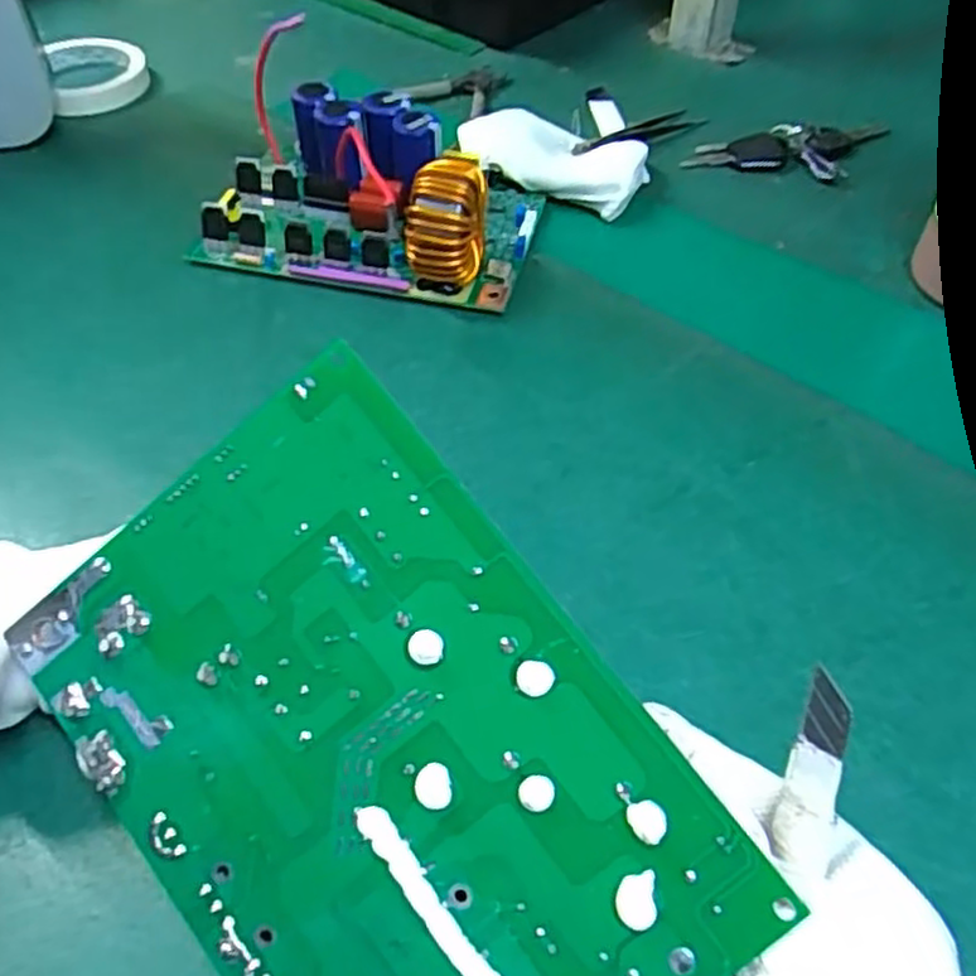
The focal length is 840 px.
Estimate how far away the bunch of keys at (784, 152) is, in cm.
60.9
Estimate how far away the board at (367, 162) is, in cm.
51.9
